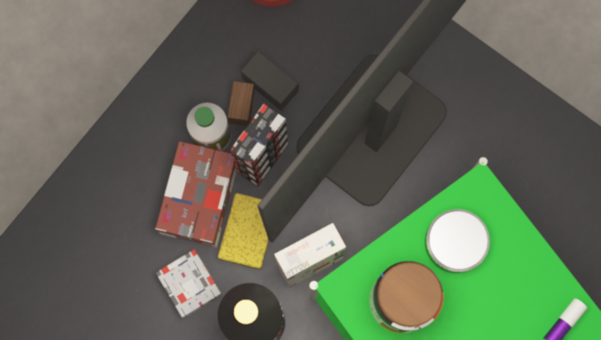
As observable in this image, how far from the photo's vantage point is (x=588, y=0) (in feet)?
8.81

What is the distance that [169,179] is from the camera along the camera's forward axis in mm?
1586

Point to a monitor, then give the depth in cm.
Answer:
(360, 107), 130.8 cm

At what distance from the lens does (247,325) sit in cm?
132.1

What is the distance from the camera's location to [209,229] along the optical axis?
156.9 centimetres

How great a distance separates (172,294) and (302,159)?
19.75 inches

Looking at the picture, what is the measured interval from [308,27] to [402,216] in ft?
1.17

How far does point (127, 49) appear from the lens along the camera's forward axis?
2.67 meters

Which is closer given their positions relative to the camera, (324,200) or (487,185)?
(487,185)

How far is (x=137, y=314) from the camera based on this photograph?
5.272 ft

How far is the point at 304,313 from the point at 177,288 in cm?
20.6

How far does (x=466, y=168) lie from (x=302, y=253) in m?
0.36

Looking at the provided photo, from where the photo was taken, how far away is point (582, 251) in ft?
5.32

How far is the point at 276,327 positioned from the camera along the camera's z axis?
1.37 metres

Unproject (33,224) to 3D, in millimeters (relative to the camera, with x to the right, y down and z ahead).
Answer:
(-436, 90, 1637)

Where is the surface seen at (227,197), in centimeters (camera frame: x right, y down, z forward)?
(-11.7, 4.4, 161.8)
